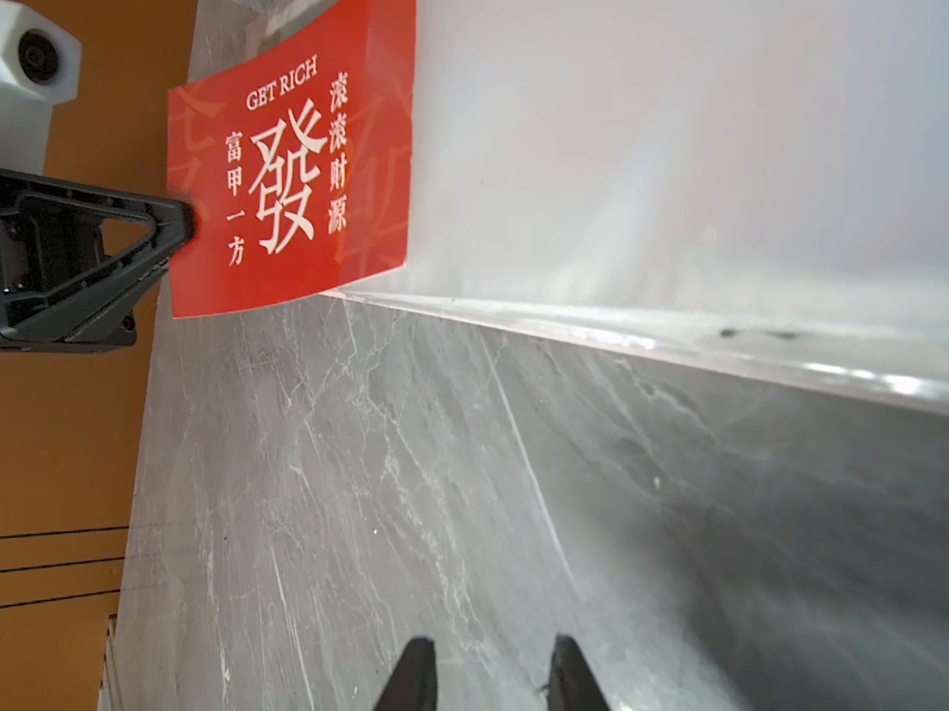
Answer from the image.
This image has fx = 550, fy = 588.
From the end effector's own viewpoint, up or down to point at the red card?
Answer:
up
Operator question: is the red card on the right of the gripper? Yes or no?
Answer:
no
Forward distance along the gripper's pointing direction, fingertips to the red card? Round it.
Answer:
approx. 6 inches
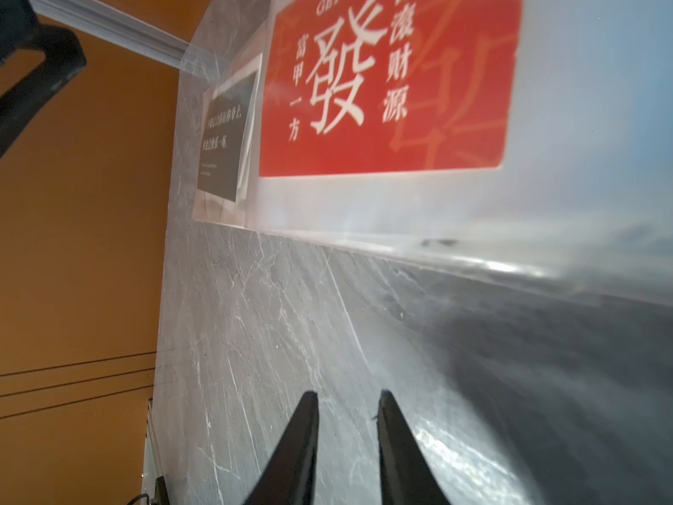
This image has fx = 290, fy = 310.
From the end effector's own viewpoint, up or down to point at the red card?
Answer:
up
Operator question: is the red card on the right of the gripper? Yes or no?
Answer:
yes
